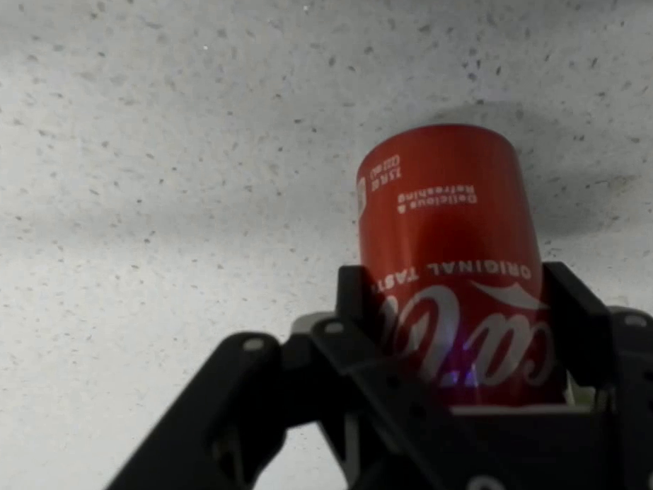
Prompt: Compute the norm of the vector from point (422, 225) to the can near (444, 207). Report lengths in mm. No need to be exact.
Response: roughly 8 millimetres

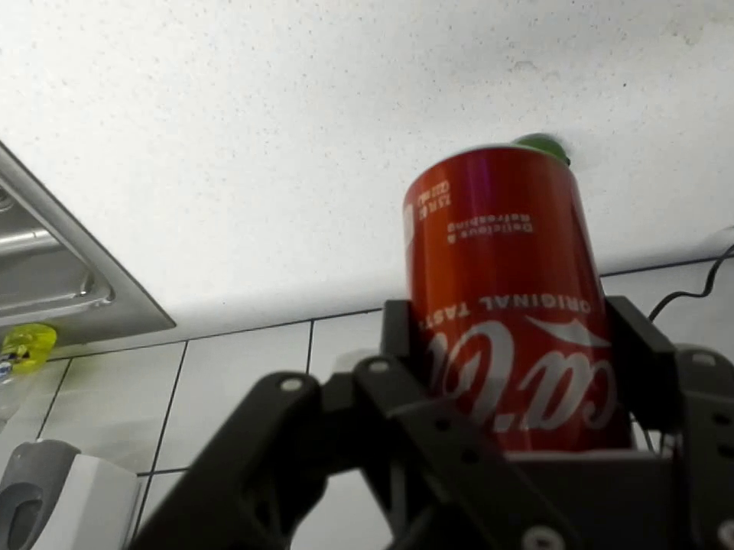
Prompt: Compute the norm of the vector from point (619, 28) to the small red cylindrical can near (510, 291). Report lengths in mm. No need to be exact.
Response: roughly 428 millimetres

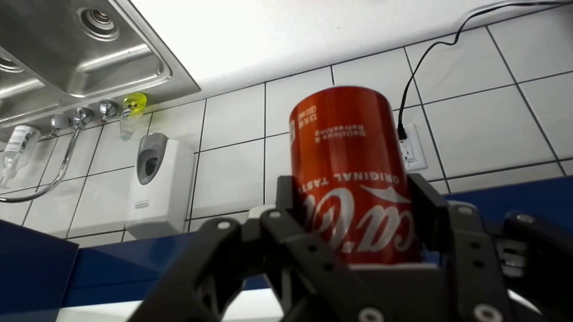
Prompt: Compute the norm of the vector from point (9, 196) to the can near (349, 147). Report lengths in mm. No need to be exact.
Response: roughly 1300 millimetres

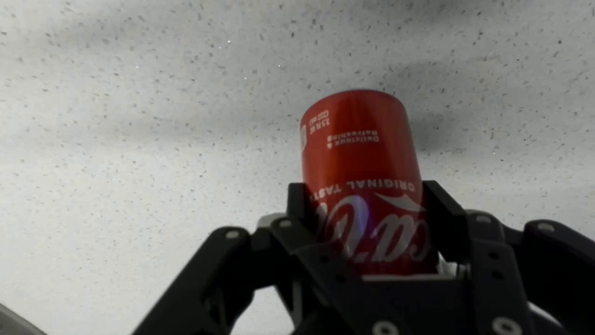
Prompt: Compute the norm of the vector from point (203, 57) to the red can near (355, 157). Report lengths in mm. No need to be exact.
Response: roughly 116 millimetres

